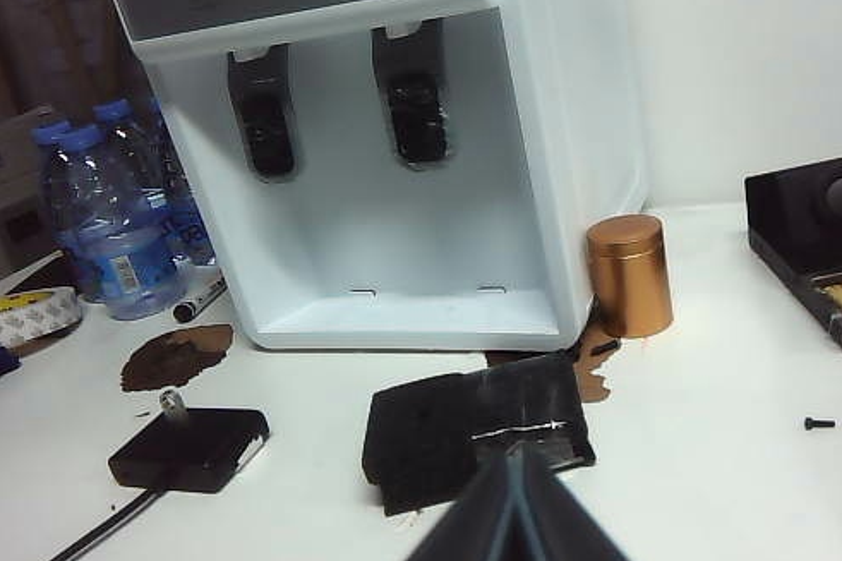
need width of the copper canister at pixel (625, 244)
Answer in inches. My estimate is 1.7 inches.
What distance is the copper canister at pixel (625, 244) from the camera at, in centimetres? I'd estimate 44.8 centimetres.
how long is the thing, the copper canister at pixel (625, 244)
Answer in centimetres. around 7.3 centimetres
